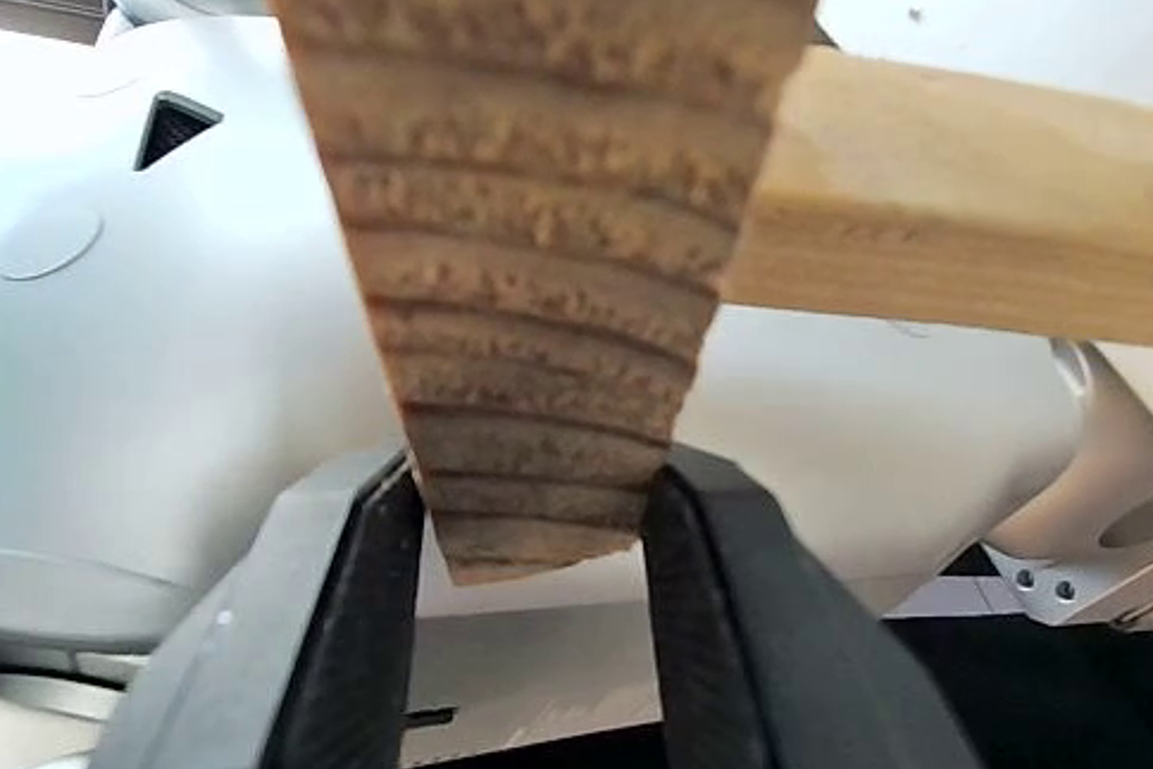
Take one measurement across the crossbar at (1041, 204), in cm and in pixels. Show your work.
True size ~ 3.2 cm
Endpoints: (1027, 333), (1054, 91)
Apparent size = sqrt((1054 - 1027)**2 + (333 - 91)**2) = 244 px
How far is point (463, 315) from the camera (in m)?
0.067
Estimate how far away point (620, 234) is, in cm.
6.2
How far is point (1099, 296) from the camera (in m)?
0.095
